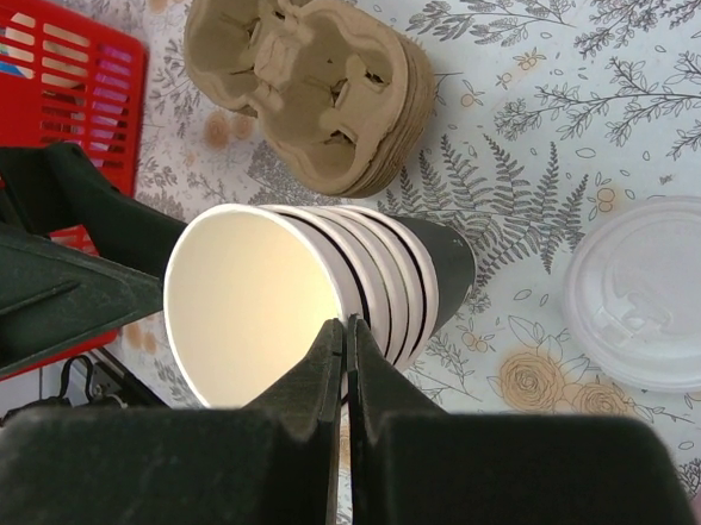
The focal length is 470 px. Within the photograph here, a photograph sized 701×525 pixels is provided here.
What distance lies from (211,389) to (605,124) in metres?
0.247

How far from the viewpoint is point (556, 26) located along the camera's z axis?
272 mm

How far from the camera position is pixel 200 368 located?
0.191 m

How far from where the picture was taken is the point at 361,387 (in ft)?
0.294

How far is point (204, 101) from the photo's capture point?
475 mm

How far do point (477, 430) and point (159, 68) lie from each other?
0.581 metres

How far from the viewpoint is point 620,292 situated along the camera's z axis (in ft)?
0.844

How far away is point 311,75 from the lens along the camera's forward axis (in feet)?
1.030

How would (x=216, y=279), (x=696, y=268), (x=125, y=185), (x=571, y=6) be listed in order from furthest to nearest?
(x=125, y=185)
(x=571, y=6)
(x=696, y=268)
(x=216, y=279)

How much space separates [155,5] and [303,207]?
1.511 feet

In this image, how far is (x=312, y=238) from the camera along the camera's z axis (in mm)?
154

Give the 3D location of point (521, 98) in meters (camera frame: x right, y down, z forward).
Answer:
(0.105, -0.101, 0.287)

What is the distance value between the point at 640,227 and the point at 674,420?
0.107 m

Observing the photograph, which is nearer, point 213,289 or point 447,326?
point 213,289

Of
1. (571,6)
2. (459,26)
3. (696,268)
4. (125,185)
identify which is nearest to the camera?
(696,268)

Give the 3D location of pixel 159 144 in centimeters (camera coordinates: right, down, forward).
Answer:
(-21.7, -13.4, 53.1)

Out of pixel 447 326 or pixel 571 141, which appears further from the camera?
pixel 447 326

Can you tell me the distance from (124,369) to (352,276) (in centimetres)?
58.8

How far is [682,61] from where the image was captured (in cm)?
23.7

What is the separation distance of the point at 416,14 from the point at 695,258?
0.232 m

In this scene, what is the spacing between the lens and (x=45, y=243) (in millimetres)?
187

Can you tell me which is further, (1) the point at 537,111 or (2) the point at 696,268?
(1) the point at 537,111

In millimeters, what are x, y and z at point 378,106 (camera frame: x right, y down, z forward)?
(18, -103, 309)
